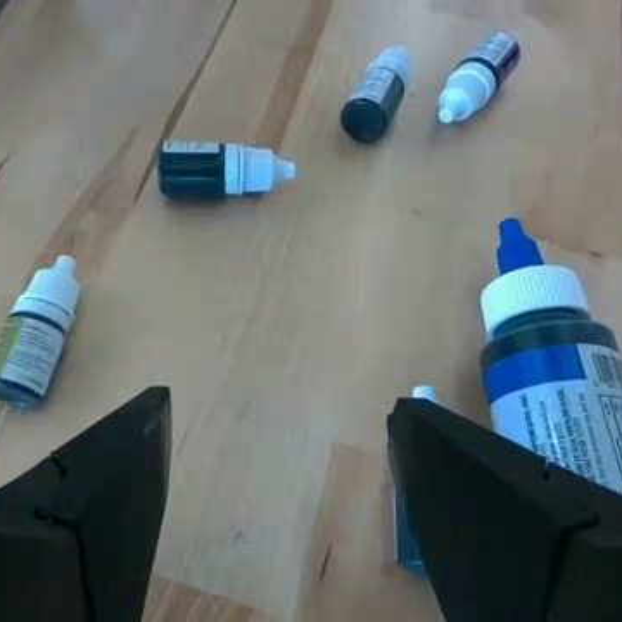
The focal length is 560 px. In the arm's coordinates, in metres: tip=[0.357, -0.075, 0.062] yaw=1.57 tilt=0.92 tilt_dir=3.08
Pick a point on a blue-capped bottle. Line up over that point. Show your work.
Blue-capped bottle: at (548, 374)
Where the gripper would land: (256, 491)
Offset right in the picture ≈ 0.070 m
Offset up in the picture ≈ 0.019 m
Picture right, in the arm's axes = (cos(yaw), sin(yaw)) = (cos(1.57), sin(1.57)) = (0.001, 1.000)
Picture up, in the arm's axes = (-sin(yaw), cos(yaw)) = (-1.000, 0.001)
Move = offset right × picture right + offset up × picture up = 0.070 × (0.001, 1.000) + 0.019 × (-1.000, 0.001) = (-0.019, 0.070) m
New position = tip + move = (0.357, -0.075) + (-0.019, 0.070) = (0.338, -0.005) m
Length of the move = √((-0.019)² + 0.070²) = 0.073 m
Lined up before moving (within 0.02 m)? 0.073 ≥ 0.02, so no
